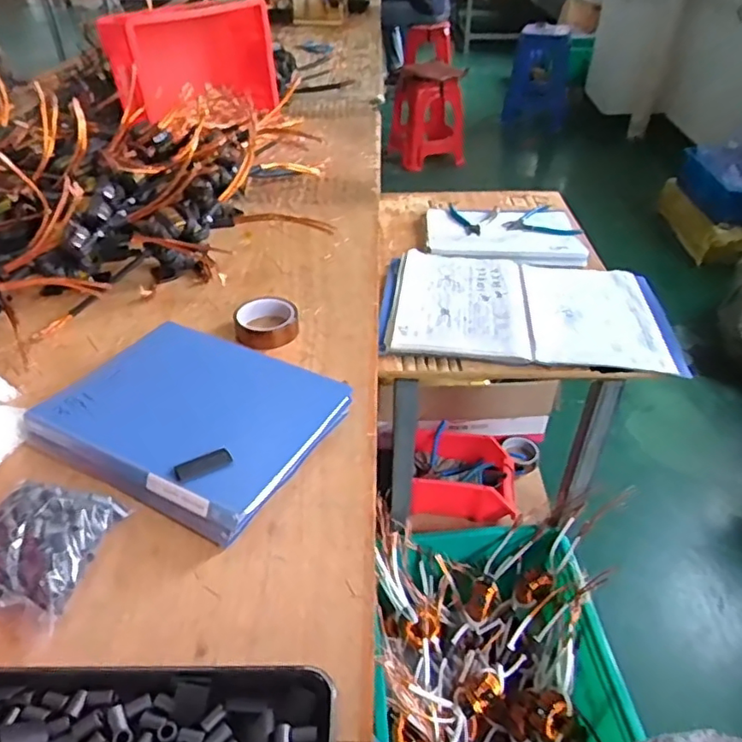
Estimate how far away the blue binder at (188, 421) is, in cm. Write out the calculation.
Edge pixels: (24, 430), (351, 389)
Physical size ≈ 39.8 cm
Size in the image = sqrt((351 - 24)^2 + (430 - 389)^2) = 330 px
Focal length ≈ 590 px
Depth = focal length * physical size / size in the image = 590 * 39.8 / 330 = 71.2 cm
